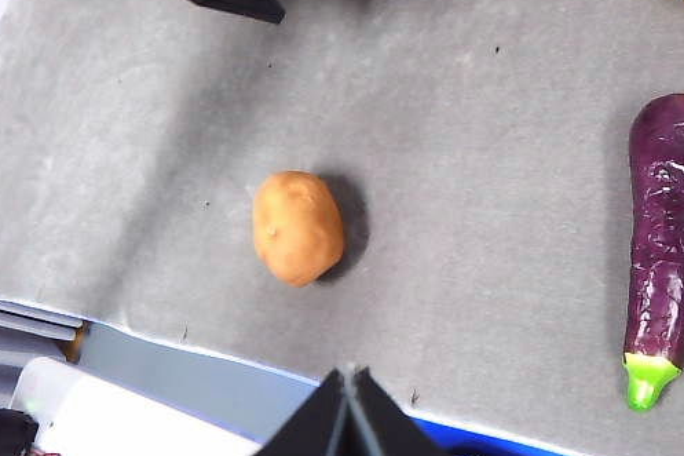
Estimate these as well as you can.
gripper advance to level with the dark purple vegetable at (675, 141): 8.0 inches
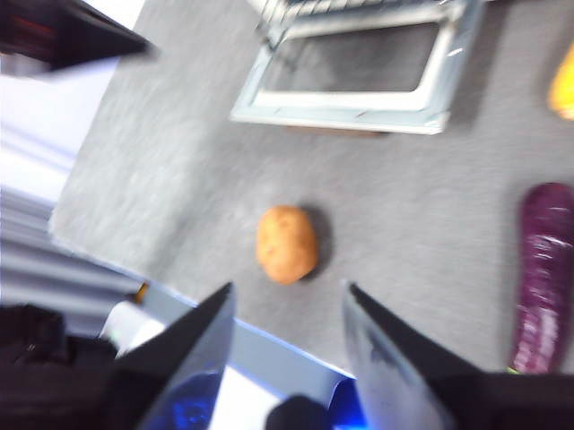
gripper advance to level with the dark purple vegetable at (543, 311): 5.0 inches
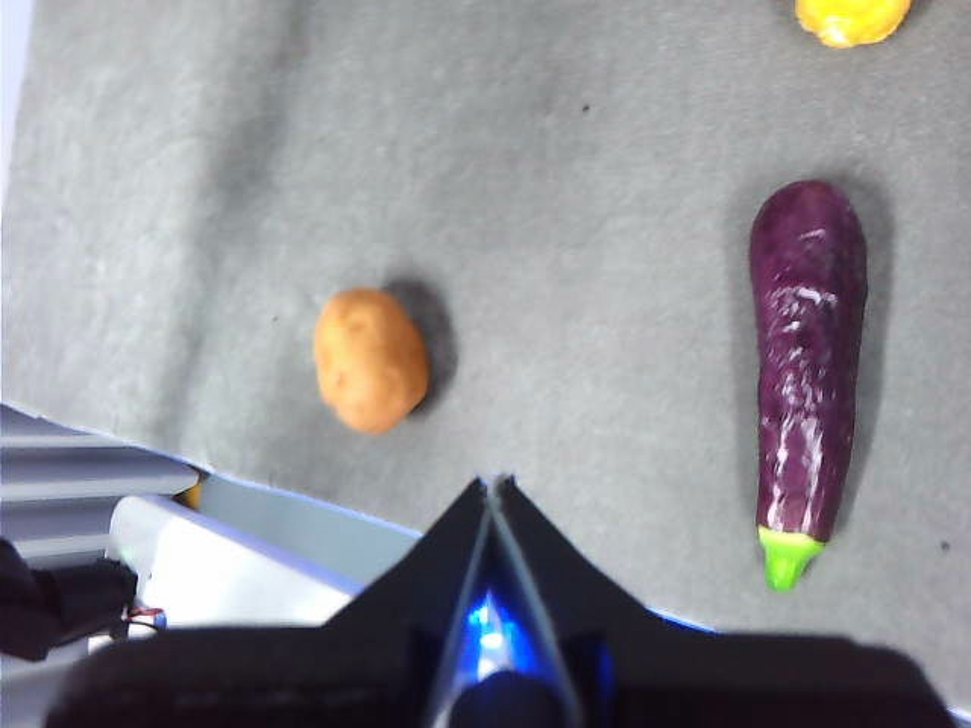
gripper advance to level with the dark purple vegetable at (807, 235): 6.0 inches
